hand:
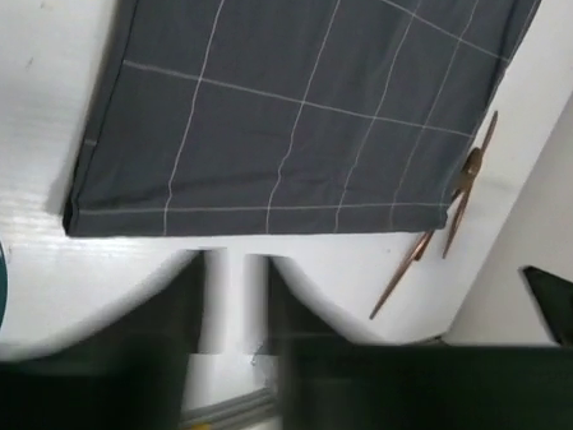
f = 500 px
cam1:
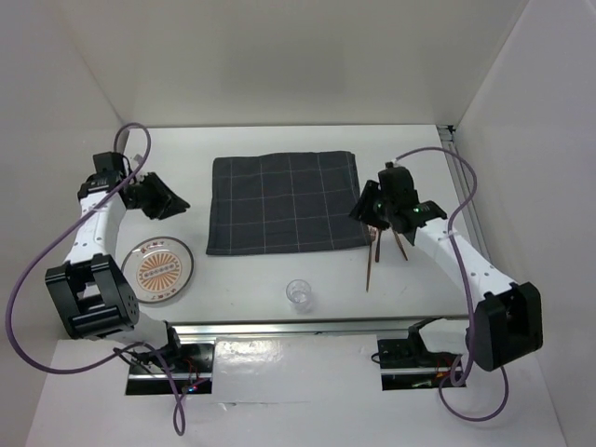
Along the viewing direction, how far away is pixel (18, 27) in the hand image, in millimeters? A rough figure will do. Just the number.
217
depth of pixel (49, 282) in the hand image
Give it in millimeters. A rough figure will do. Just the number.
289
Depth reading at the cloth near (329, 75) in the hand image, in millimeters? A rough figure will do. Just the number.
380
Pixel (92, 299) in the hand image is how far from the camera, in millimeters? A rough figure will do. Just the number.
317
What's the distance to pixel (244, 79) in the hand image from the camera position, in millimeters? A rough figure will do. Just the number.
324
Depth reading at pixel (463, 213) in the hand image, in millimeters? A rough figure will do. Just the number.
701
